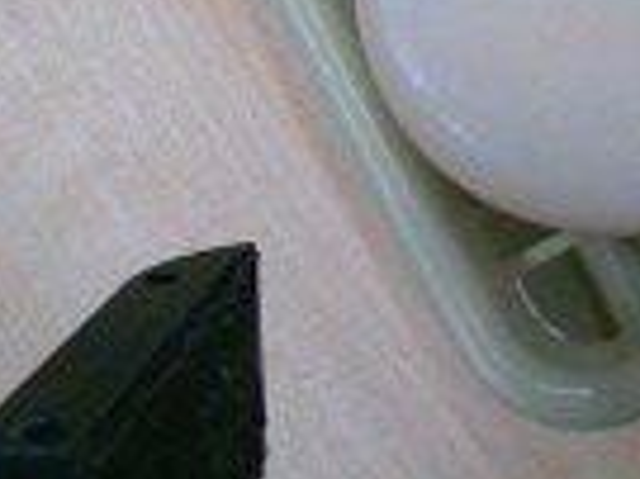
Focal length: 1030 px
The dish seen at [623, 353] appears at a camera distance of 0.144 meters.
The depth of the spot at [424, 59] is 0.124 meters.
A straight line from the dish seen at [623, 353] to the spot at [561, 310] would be 0.013 meters long.
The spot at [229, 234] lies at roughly 0.185 meters from the camera.
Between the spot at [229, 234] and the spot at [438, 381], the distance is 0.044 meters.
